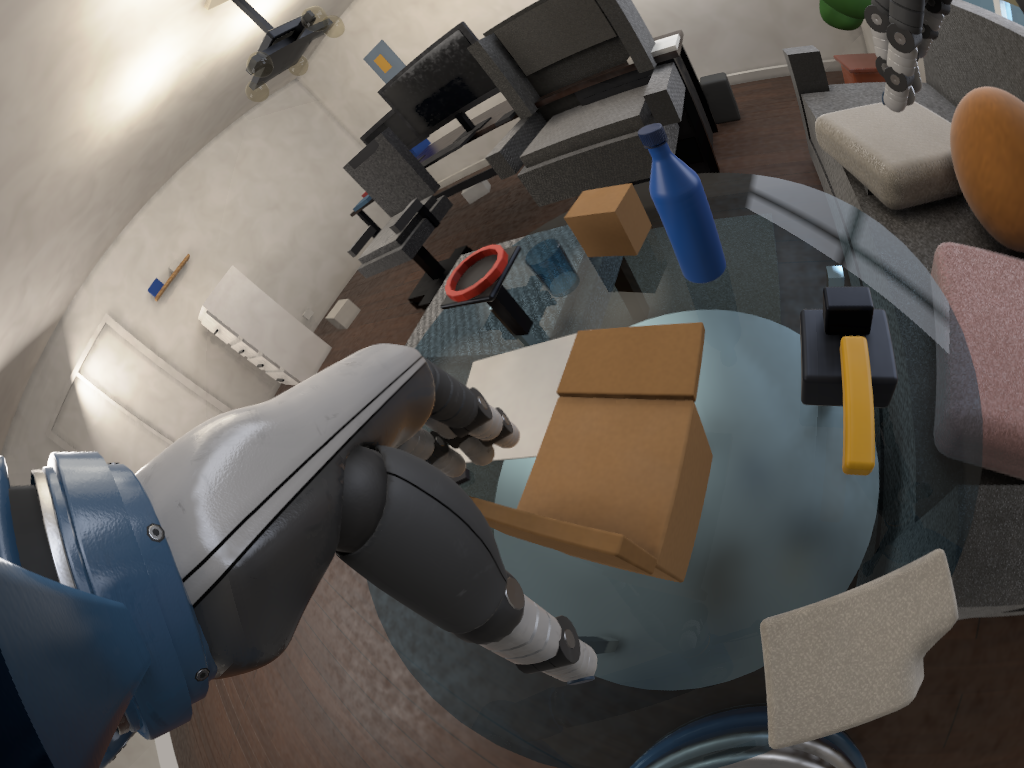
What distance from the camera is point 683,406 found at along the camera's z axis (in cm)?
28.2

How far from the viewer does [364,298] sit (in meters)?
3.774

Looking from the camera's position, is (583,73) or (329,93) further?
(329,93)

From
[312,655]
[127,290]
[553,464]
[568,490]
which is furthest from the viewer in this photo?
[127,290]

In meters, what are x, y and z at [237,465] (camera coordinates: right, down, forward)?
(-0.058, 0.017, 0.067)

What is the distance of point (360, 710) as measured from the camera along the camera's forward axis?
3.671 ft

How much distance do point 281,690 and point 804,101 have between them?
12.672 ft

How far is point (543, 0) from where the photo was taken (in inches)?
49.70

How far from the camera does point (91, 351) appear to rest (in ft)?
7.480

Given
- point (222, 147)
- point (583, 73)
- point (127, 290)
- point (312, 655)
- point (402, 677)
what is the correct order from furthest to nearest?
point (222, 147) → point (127, 290) → point (583, 73) → point (312, 655) → point (402, 677)

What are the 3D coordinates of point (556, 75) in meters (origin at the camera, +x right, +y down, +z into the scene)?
(0.243, -1.684, 1.654)

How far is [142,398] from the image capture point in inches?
109.01

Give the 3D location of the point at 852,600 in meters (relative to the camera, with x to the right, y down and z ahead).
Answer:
(0.266, 0.169, 0.187)

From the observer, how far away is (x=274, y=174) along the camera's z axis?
3718mm

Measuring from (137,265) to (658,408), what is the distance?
4853mm

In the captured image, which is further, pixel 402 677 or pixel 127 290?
pixel 127 290

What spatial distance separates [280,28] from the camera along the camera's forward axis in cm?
119.2

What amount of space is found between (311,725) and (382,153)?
314.5cm

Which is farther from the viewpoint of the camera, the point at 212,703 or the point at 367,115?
the point at 367,115

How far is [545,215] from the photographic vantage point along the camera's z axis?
2.501 m

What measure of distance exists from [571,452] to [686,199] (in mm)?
311

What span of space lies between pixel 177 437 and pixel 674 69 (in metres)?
5.127

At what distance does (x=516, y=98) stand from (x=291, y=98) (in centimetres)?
425.9
